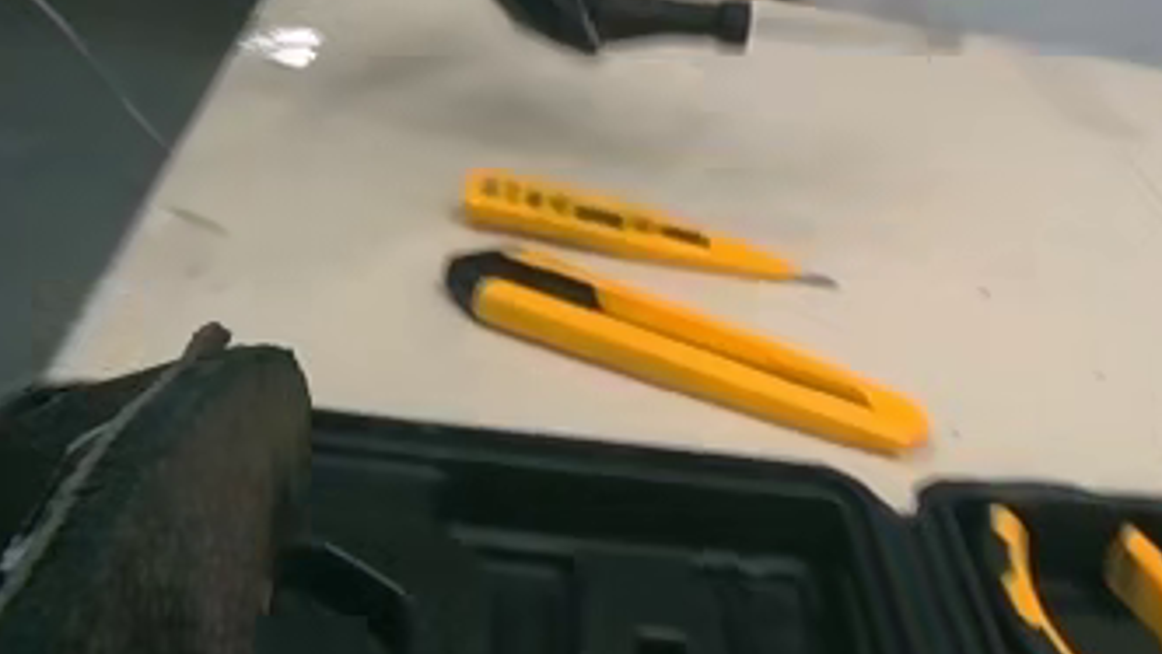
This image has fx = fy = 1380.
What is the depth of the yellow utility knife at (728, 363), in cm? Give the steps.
True size ≈ 14.3 cm
Endpoints: (448, 266), (924, 432)
Apparent size = √((924 - 448)² + (432 - 266)²) = 504 px
Depth = focal length × true size / apparent size = 1380 × 14.3 / 504 = 39.2 cm
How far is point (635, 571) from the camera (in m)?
0.286
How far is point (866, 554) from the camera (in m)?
0.294
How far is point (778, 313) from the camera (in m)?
0.433
